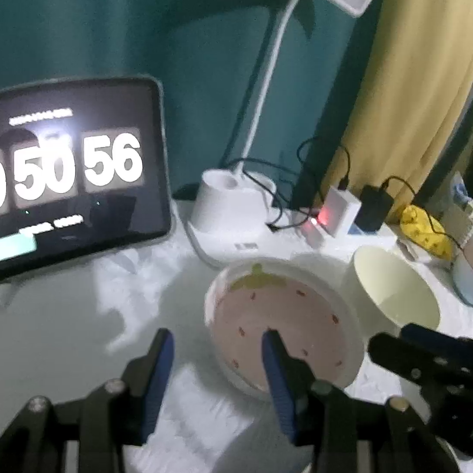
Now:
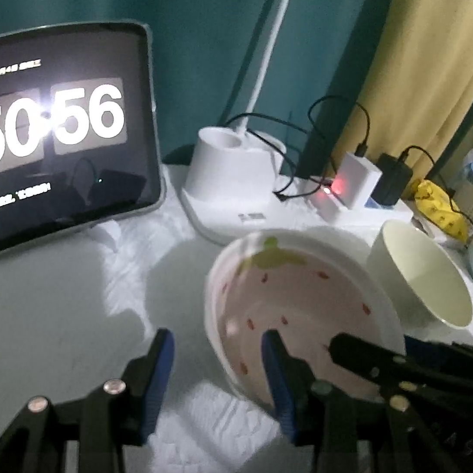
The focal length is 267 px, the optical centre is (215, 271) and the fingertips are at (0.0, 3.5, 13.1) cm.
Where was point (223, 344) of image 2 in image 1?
[219, 349]
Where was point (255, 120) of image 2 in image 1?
[249, 164]
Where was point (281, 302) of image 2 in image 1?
[266, 315]
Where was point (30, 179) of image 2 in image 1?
[64, 211]
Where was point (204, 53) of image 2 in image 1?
[206, 104]
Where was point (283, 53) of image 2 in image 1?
[273, 103]
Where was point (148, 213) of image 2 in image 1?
[161, 243]
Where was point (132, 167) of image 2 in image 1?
[148, 204]
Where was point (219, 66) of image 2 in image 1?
[219, 116]
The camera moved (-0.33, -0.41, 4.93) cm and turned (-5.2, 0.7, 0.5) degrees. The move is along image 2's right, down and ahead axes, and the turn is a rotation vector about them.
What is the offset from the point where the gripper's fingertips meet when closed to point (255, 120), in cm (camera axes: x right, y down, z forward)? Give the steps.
In image 1: (249, 164)
Lens distortion: too large to triangulate
Estimated depth ≈ 24.4 cm
Right of the camera ≈ 4.2 cm
Down from the camera ≈ -15.8 cm
Offset = (right, down, depth) - fingertips = (4.2, -15.8, 24.4) - (0.0, 3.5, 13.1) = (4.2, -19.3, 11.3) cm
Between the fingers? no
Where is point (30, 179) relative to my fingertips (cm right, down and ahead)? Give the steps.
In image 1: (64, 211)
Lens distortion: too large to triangulate
Estimated depth ≈ 14.9 cm
Right of the camera ≈ -13.3 cm
Down from the camera ≈ -6.6 cm
Offset = (right, down, depth) - fingertips = (-13.3, -6.6, 14.9) - (0.0, 3.5, 13.1) = (-13.3, -10.1, 1.8) cm
Between the fingers? no
